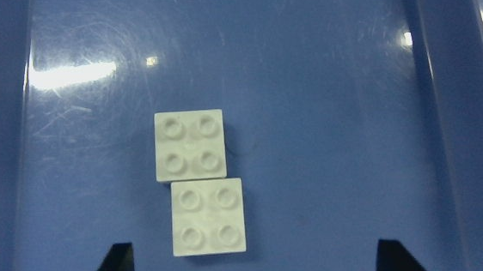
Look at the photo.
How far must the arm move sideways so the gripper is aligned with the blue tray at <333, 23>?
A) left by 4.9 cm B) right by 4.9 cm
B) right by 4.9 cm
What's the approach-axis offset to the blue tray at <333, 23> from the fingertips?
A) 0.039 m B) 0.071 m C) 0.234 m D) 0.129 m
B) 0.071 m
